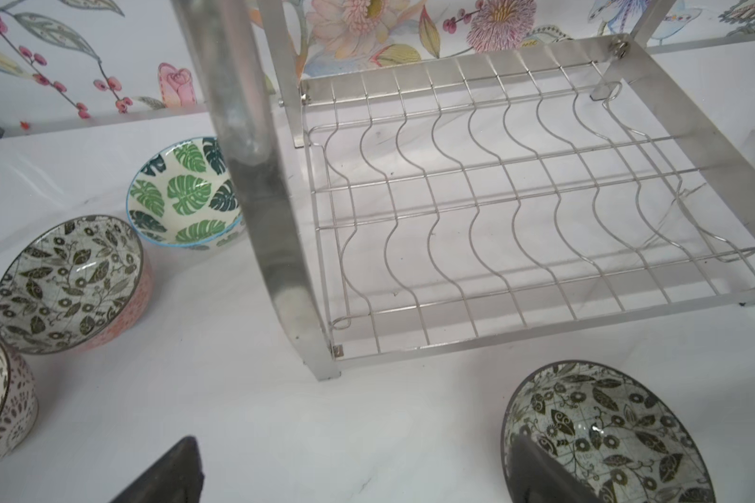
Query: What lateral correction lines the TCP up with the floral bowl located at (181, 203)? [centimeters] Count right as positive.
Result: -18.4
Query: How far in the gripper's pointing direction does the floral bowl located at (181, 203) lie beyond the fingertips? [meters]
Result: 0.271
